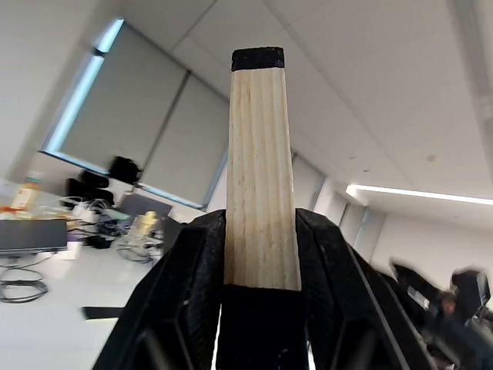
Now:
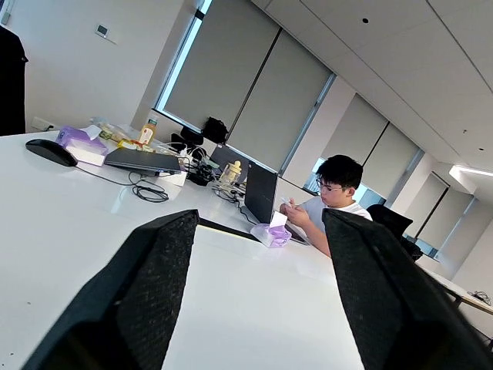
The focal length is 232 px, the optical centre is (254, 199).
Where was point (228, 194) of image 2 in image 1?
[139, 252]
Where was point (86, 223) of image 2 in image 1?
out of view
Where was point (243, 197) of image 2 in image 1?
[159, 250]
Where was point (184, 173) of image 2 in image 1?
[74, 245]
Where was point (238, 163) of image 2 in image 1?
[150, 213]
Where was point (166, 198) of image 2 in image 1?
[45, 291]
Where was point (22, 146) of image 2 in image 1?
out of view
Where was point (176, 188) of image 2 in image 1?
[64, 265]
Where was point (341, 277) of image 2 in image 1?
on the gripper
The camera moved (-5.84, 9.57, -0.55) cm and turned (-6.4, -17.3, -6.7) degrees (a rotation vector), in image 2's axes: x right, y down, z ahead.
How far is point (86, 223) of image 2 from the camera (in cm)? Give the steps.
In image 1: out of view, so can't triangulate
Depth ≈ 38.5 cm
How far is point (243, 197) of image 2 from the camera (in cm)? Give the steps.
In image 1: (159, 250)
Lens distortion: small
Without the rotation = (159, 250) rotated by (6.4, 17.3, 6.7) degrees = (231, 214)
Shift in y = 214 - 197 = 17 px
Pixels from centre = 214 - 199 = 15 px
Depth = (focal length · move down - pixels from centre · move ahead) / shift = (232 · 9.57 - 15 · (-0.55)) / 17 = (2220.24 - (-8.25)) / 17 = 2228.49 / 17 = 131.1 cm
